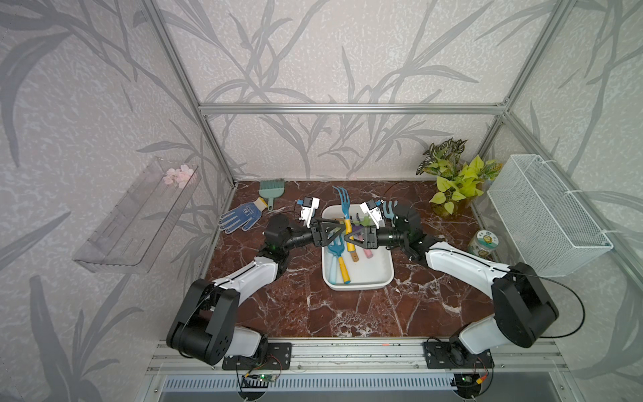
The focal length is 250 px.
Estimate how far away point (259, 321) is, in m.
0.819
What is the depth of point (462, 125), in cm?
104.7
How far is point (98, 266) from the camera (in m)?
0.547
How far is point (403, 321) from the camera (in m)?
0.818
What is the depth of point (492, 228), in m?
1.089
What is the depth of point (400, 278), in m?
0.915
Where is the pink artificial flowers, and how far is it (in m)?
(184, 176), 0.769 m
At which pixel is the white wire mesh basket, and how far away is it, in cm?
(549, 245), 94.4 cm
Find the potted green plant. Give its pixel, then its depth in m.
(459, 181), 0.902 m
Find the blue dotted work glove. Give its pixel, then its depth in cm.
(248, 213), 109.9 cm
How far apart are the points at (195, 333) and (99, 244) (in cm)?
37.3
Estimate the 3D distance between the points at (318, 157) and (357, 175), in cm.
21.9
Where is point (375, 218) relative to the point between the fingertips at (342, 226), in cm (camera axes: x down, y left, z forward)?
-2.6, -10.0, -2.2
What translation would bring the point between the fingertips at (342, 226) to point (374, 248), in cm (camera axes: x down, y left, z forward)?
5.3, -8.9, -6.8
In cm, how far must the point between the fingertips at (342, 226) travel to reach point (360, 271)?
25.8
